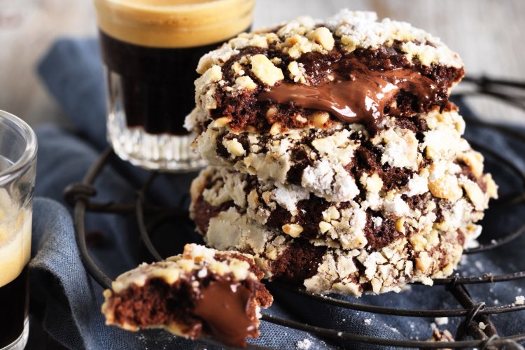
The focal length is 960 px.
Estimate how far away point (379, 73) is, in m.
0.304
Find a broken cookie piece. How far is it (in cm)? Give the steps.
Pixel: (192, 296)
Edges: (105, 297), (270, 295)
Size in pixels = √((270 − 105)² + (297 − 295)²) = 165 px
Physical size ≈ 4.8 cm
Depth = focal length × physical size ÷ size in pixels = 960 × 4.8 ÷ 165 = 27.9 cm
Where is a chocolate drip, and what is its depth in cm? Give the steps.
Pixel: (358, 92)
Edges: (257, 98), (445, 94)
Size in pixels = √((445 − 257)² + (98 − 94)²) = 188 px
Physical size ≈ 5.8 cm
Depth = focal length × physical size ÷ size in pixels = 960 × 5.8 ÷ 188 = 29.6 cm
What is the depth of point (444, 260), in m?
0.315
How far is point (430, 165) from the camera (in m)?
0.305
